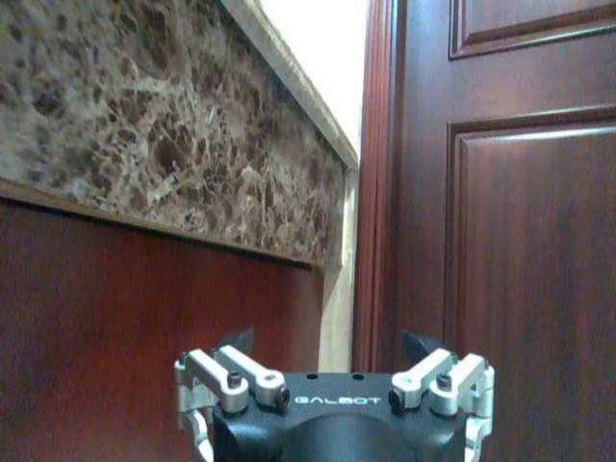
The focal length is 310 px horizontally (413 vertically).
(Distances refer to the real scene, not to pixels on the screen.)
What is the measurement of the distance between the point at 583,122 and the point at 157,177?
0.828 m

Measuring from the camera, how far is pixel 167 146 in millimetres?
277

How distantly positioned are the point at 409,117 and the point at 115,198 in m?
0.728

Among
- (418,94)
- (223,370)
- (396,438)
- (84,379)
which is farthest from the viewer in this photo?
(418,94)

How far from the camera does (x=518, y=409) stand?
0.657 metres

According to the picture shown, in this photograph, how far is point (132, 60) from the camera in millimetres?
242

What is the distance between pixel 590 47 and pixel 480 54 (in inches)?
8.28

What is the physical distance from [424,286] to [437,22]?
51.6 cm

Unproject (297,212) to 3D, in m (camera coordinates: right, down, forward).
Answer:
(-0.024, -0.029, 0.514)

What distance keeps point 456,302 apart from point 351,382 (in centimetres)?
67.1

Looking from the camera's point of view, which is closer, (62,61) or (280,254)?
(62,61)

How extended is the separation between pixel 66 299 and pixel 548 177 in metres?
0.840

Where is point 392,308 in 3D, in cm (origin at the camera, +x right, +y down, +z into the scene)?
(18.6, 12.7, 73.3)

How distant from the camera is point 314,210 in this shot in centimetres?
57.0

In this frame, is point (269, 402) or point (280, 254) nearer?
point (269, 402)

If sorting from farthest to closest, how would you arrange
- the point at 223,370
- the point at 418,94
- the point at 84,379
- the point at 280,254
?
the point at 418,94, the point at 280,254, the point at 84,379, the point at 223,370

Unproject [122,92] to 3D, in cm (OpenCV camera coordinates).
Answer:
(-14.4, -8.1, 23.6)

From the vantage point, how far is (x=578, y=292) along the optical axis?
2.095 feet

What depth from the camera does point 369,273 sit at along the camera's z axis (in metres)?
0.683

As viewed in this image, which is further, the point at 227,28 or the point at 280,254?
the point at 280,254

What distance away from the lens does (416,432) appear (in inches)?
4.25

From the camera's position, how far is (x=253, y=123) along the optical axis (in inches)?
15.47

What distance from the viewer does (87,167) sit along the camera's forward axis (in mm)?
214
